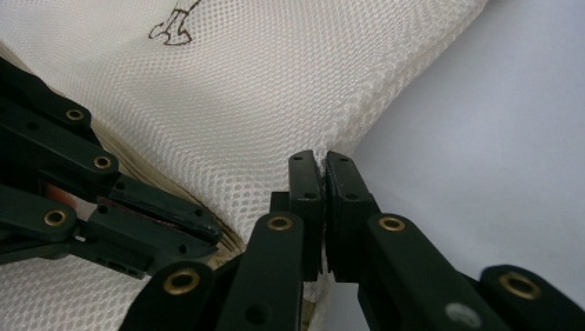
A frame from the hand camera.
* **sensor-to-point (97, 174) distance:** 4.2 inches
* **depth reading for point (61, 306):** 4.0 inches
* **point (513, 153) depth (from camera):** 5.1 inches
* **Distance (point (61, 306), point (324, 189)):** 3.9 inches
